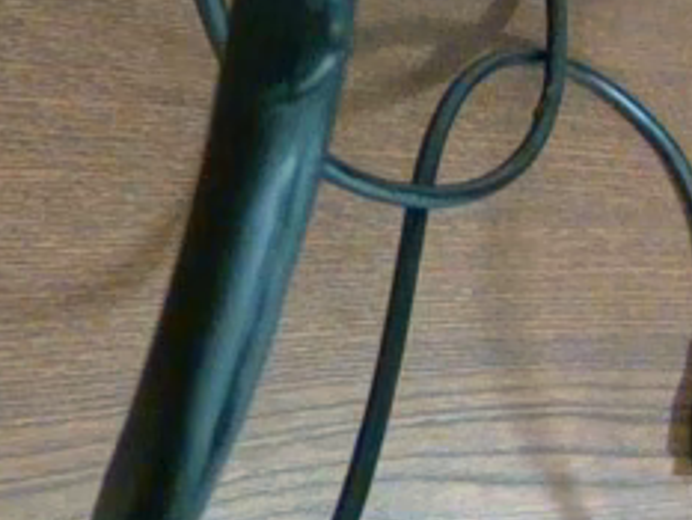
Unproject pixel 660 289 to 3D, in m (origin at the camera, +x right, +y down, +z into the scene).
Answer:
(0.103, 0.010, 0.358)

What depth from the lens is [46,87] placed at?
242 mm

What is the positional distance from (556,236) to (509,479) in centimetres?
7.9

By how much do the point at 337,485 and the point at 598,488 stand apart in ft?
0.324

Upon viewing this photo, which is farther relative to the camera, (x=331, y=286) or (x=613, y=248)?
(x=613, y=248)

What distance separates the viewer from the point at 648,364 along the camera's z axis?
354mm

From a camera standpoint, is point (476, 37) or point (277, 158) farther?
point (476, 37)

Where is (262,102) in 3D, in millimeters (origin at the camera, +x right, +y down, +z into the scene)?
(-5, -9, 58)

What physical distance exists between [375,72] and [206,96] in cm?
5.7

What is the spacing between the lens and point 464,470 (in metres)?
0.311

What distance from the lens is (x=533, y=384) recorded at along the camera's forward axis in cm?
32.7

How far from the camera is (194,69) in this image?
10.47 inches

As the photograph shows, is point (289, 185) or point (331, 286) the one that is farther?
point (331, 286)

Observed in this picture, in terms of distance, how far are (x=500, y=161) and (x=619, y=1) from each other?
0.076 m

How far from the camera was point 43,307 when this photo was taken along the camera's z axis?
0.240 meters

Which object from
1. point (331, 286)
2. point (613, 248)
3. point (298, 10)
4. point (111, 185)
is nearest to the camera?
point (298, 10)

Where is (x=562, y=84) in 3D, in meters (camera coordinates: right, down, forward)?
(0.066, -0.056, 0.330)

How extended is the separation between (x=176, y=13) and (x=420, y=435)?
5.66 inches

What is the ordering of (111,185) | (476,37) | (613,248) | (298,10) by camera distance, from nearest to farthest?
1. (298,10)
2. (111,185)
3. (476,37)
4. (613,248)

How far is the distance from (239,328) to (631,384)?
307 mm

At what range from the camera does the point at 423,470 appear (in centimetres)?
30.3

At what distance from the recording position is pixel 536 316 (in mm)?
328

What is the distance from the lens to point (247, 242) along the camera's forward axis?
0.059m
